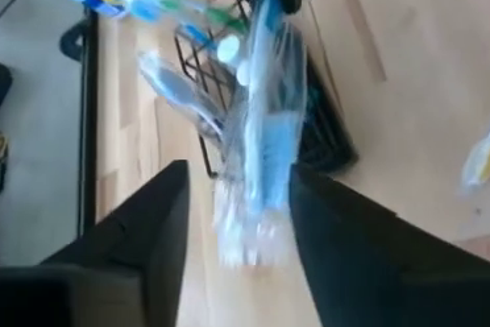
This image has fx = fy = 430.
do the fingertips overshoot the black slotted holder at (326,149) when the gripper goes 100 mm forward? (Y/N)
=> N.
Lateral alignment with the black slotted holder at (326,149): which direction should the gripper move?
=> Right.
